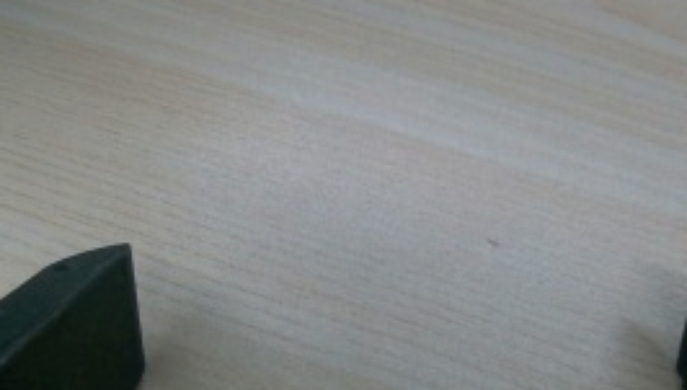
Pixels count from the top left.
Please verify whether the lens is less than 20 centimetres from the spot at (x=657, y=89). Return a boolean.
true
Camera distance of the spot at (x=419, y=1)?
10.6 centimetres
From where this photo was taken, how far away is the spot at (x=626, y=161)?
8.7 centimetres
In this picture, how far from the camera is the spot at (x=378, y=71)?
9.7 centimetres
I'd like to know how much farther the spot at (x=220, y=45) is than the spot at (x=535, y=352) from where the camera is.
2.9 centimetres
how far away is the spot at (x=153, y=71) from the camera in this shot
9.7 centimetres
